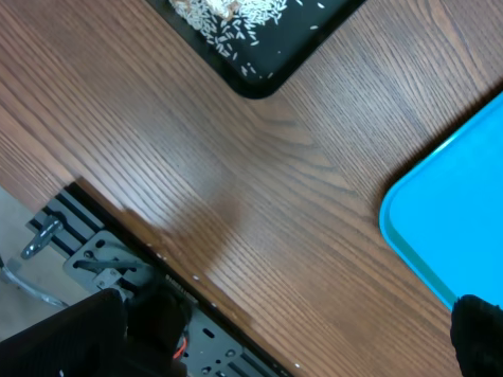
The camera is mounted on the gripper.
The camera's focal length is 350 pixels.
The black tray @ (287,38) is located 26 centimetres from the end effector's fingertips.
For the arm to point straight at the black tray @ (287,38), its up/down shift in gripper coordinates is 6 centimetres up.
